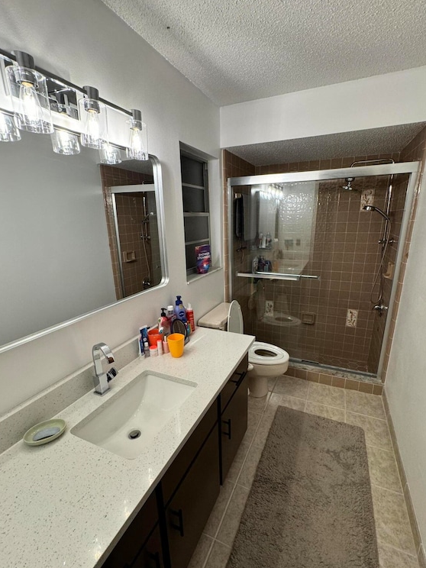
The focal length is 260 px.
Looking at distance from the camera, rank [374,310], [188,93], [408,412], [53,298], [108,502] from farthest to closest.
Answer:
[374,310] > [188,93] > [408,412] > [53,298] > [108,502]

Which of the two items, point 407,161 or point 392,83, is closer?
point 392,83

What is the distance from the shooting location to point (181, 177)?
176 centimetres

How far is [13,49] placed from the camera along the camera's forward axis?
2.91 feet

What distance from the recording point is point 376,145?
7.15 ft

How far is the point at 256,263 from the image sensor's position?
2.82m

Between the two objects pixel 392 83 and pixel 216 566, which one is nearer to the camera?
pixel 216 566

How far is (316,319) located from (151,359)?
7.01 feet

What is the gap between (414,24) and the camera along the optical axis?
1252mm

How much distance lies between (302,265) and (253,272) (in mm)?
537

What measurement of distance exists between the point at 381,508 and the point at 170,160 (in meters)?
2.35

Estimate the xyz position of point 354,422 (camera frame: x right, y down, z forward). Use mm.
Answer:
(1118, 1096, 1935)

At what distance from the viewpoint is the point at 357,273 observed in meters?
2.69

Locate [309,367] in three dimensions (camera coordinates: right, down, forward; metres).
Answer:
(0.98, 0.85, 2.52)

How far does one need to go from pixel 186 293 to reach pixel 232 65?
1467 mm

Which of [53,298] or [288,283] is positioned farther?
[288,283]

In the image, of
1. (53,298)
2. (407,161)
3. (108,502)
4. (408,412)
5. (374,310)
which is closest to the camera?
(108,502)

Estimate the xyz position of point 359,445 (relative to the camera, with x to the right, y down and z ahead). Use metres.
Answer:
(1.04, 1.15, 1.73)

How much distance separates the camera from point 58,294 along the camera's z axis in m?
1.11

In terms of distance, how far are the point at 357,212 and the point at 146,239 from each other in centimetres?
224

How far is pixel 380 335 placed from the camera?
7.44 feet

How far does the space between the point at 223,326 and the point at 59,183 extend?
4.46 ft

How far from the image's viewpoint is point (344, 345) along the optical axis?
2.83 m
